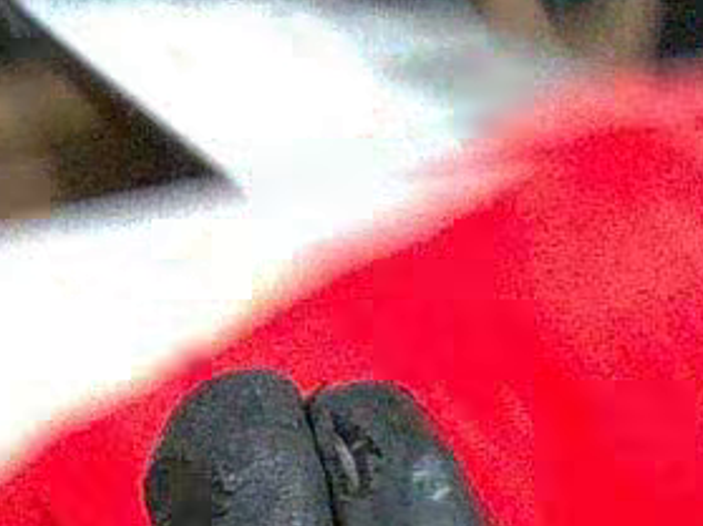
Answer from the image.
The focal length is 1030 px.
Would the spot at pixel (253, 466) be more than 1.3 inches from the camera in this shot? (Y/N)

Y.

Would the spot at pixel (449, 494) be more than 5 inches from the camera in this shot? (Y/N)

N.

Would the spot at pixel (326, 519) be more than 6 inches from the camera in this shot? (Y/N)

N.

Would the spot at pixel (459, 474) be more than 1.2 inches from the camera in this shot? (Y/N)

Y.

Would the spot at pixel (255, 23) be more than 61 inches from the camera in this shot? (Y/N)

N.

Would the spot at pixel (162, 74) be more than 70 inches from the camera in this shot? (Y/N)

N.

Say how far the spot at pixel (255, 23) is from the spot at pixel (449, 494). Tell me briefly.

33.6 inches or so.

